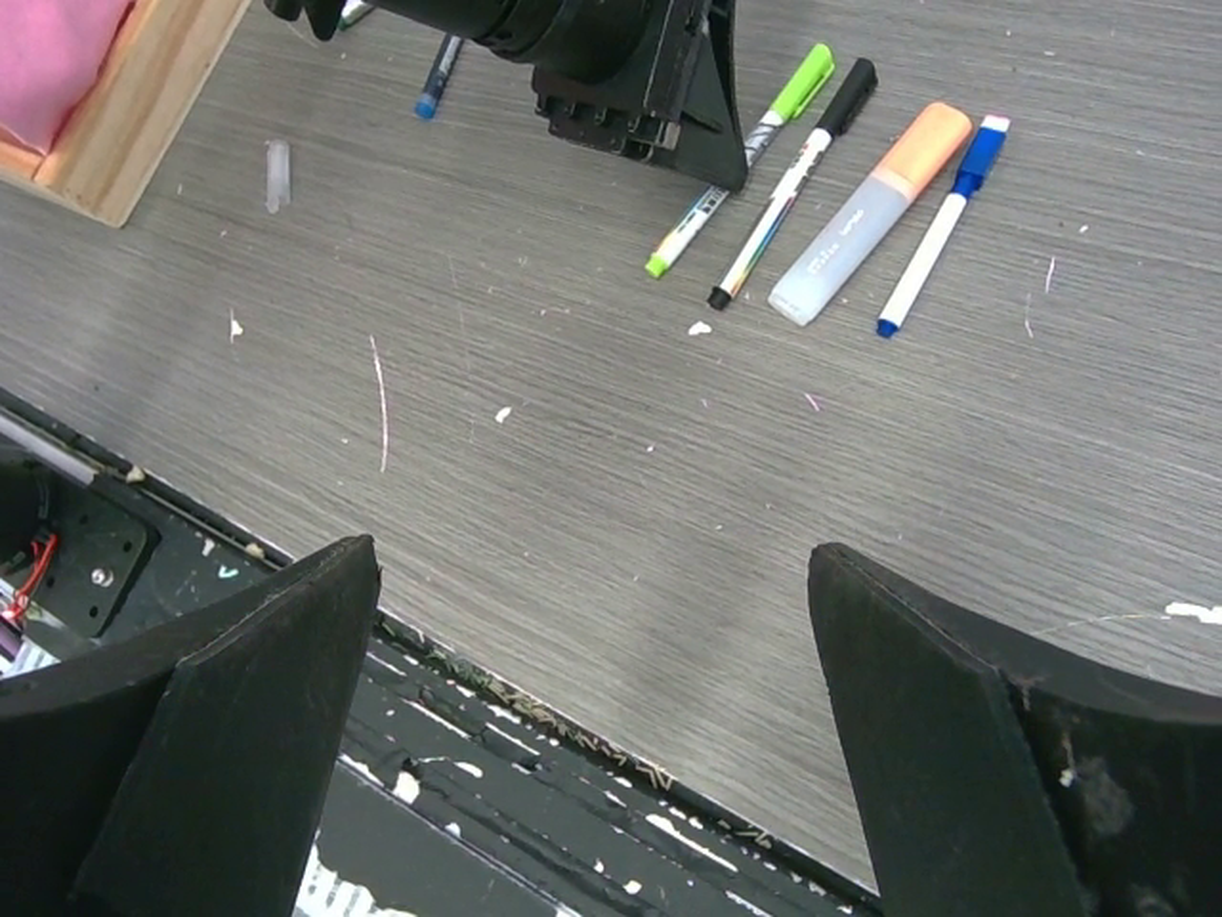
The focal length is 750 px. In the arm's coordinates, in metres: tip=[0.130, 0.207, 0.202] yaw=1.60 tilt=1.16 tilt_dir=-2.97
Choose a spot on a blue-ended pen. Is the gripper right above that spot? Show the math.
Blue-ended pen: at (986, 144)
Going straight down, the gripper lands at: (727, 618)
Error right in the picture ≈ 0.125 m
Error up in the picture ≈ 0.201 m
Picture right, in the arm's axes = (cos(yaw), sin(yaw)) = (cos(1.60), sin(1.60)) = (-0.029, 1.000)
Picture up, in the arm's axes = (-sin(yaw), cos(yaw)) = (-1.000, -0.029)
Move = error right × picture right + error up × picture up = 0.125 × (-0.029, 1.000) + 0.201 × (-1.000, -0.029) = (-0.205, 0.119) m
New position = tip + move = (0.130, 0.207) + (-0.205, 0.119) = (-0.075, 0.326) m
Distance to move = √((-0.205)² + 0.119²) = 0.237 m
Lined up (within 0.02 m)? 0.237 ≥ 0.02, so no
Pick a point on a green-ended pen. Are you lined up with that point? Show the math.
Green-ended pen: at (816, 67)
Going straight down, the gripper lands at: (727, 618)
Error right in the picture ≈ 0.057 m
Error up in the picture ≈ 0.263 m
Picture right, in the arm's axes = (cos(yaw), sin(yaw)) = (cos(1.60), sin(1.60)) = (-0.029, 1.000)
Picture up, in the arm's axes = (-sin(yaw), cos(yaw)) = (-1.000, -0.029)
Move = error right × picture right + error up × picture up = 0.057 × (-0.029, 1.000) + 0.263 × (-1.000, -0.029) = (-0.265, 0.049) m
New position = tip + move = (0.130, 0.207) + (-0.265, 0.049) = (-0.135, 0.256) m
Distance to move = √((-0.265)² + 0.049²) = 0.269 m
Lined up (within 0.02 m)? 0.269 ≥ 0.02, so no
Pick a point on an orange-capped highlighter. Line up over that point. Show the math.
Orange-capped highlighter: at (940, 128)
Going straight down, the gripper lands at: (727, 618)
Error right in the picture ≈ 0.106 m
Error up in the picture ≈ 0.210 m
Picture right, in the arm's axes = (cos(yaw), sin(yaw)) = (cos(1.60), sin(1.60)) = (-0.029, 1.000)
Picture up, in the arm's axes = (-sin(yaw), cos(yaw)) = (-1.000, -0.029)
Move = error right × picture right + error up × picture up = 0.106 × (-0.029, 1.000) + 0.210 × (-1.000, -0.029) = (-0.213, 0.100) m
New position = tip + move = (0.130, 0.207) + (-0.213, 0.100) = (-0.083, 0.307) m
Distance to move = √((-0.213)² + 0.100²) = 0.235 m
Lined up before moving (within 0.02 m)? 0.235 ≥ 0.02, so no
